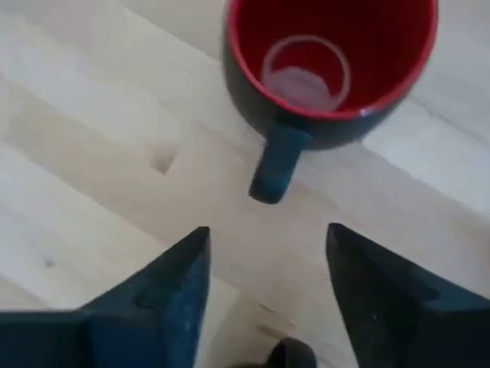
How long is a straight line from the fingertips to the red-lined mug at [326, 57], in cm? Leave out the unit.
16.3

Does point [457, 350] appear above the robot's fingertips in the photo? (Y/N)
N

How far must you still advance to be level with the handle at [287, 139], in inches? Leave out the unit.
2.1

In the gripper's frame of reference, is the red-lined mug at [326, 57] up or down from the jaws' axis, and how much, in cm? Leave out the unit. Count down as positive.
-5.8

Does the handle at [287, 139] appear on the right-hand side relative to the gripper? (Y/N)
Y

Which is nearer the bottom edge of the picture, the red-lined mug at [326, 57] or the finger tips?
the finger tips

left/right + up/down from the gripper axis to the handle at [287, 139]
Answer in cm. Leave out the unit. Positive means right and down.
(1.1, -2.2)

